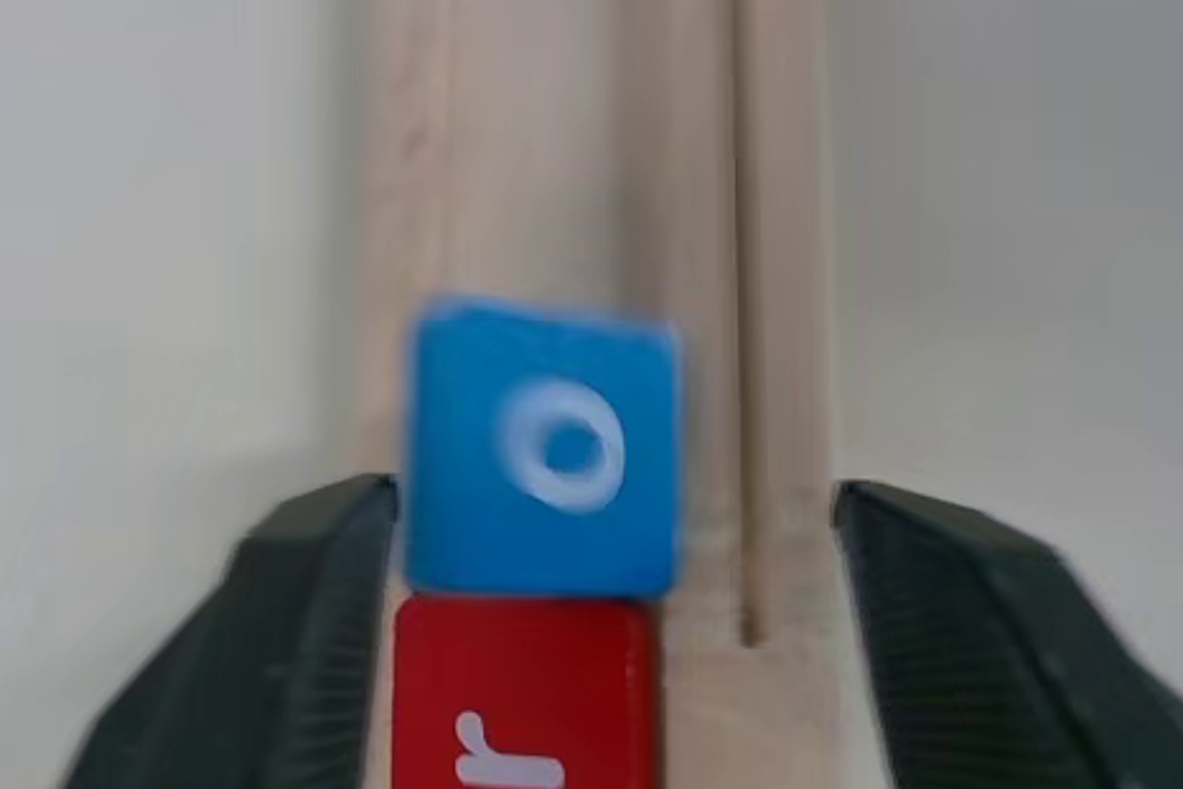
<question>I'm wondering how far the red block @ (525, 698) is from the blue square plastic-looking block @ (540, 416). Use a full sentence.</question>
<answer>The distance from the blue square plastic-looking block @ (540, 416) to the red block @ (525, 698) is 1.2 inches.</answer>
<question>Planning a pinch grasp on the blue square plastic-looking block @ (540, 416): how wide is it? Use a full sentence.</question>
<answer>The blue square plastic-looking block @ (540, 416) has a width of 1.1 inches.</answer>
